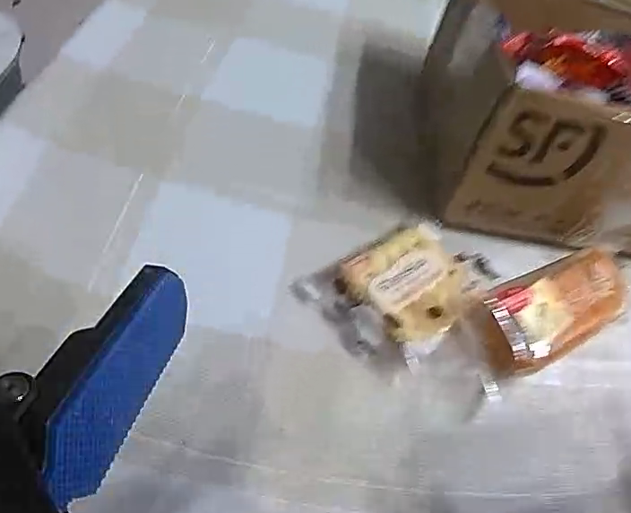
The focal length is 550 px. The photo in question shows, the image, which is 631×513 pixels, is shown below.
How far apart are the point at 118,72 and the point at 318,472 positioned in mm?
300

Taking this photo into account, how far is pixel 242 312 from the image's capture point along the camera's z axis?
0.29 metres

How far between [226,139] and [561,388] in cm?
26.1

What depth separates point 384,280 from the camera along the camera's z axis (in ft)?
1.00

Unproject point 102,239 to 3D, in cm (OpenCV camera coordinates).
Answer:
(-12.1, -0.4, 29.9)

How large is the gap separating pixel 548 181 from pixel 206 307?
0.21 m

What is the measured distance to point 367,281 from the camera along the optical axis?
0.31 meters

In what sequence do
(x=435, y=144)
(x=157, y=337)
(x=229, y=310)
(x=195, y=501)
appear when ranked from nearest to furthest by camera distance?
(x=157, y=337)
(x=195, y=501)
(x=229, y=310)
(x=435, y=144)

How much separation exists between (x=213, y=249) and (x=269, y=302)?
44 millimetres

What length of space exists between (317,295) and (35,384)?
0.23 m

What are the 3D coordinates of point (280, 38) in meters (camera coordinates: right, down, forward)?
(-0.032, -0.179, 0.434)

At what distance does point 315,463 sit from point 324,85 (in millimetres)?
278

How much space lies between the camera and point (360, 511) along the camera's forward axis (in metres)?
0.24

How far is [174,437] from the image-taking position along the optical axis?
0.25 metres

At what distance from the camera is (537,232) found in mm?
346

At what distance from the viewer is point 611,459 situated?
0.879 feet

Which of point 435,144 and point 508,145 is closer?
point 508,145

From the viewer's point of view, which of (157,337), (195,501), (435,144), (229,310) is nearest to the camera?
(157,337)

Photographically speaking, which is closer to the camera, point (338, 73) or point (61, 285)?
point (61, 285)

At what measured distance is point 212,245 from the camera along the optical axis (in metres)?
0.31

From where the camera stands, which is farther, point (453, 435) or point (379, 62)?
point (379, 62)

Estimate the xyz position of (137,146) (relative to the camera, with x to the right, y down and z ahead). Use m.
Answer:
(-0.117, -0.065, 0.341)

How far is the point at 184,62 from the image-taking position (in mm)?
396
